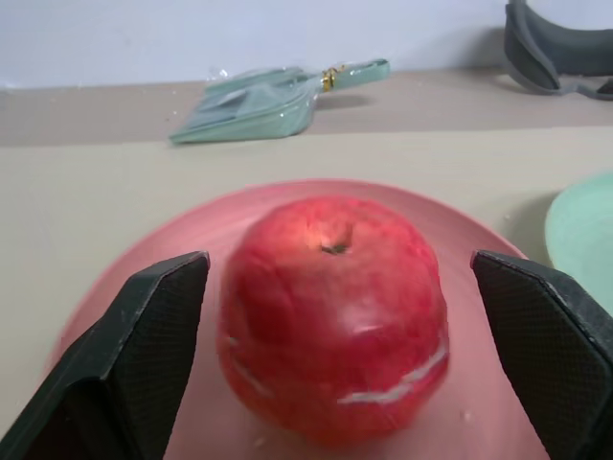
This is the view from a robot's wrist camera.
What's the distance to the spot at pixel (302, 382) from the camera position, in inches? Estimated at 3.8 inches.
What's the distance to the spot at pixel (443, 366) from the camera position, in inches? Estimated at 4.2 inches.
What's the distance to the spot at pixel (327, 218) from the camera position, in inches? Estimated at 4.7 inches.
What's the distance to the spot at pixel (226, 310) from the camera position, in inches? Estimated at 4.6 inches.
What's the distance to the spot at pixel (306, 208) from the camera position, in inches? Estimated at 4.8 inches.
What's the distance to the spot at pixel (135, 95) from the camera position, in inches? Estimated at 17.9 inches.
